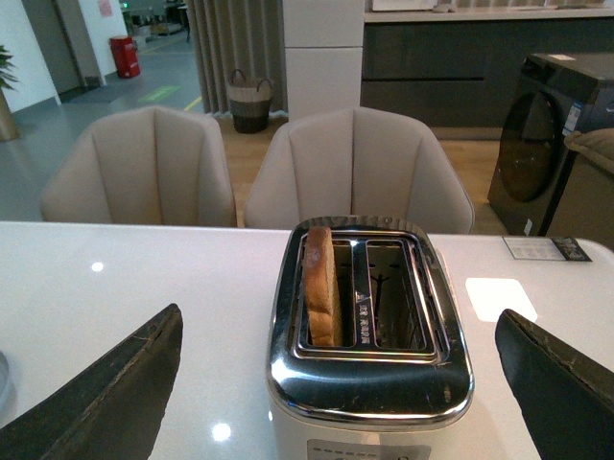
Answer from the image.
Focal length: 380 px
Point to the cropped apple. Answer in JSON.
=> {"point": null}
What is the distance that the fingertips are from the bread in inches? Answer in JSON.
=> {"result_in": 8.0}
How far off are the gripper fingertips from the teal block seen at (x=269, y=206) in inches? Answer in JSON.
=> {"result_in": null}
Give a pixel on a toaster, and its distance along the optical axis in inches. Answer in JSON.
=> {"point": [369, 346], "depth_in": 11.3}
